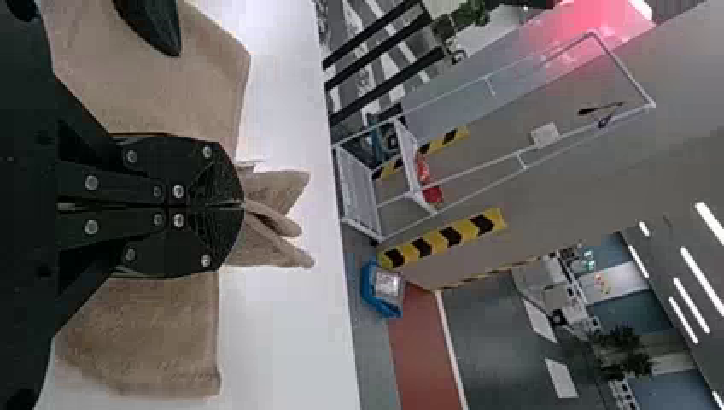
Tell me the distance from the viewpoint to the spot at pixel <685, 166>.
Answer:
It's about 177.6 centimeters away.
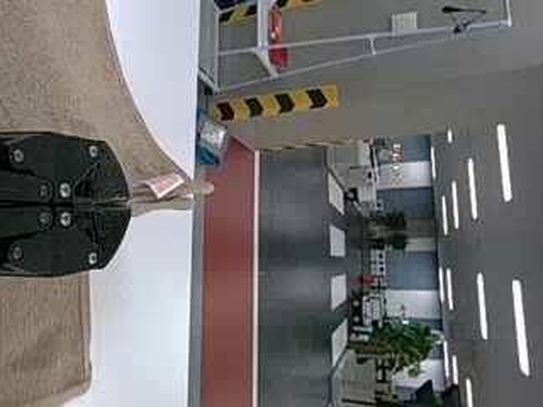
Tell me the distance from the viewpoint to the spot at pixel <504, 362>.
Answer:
It's about 619.2 centimeters away.
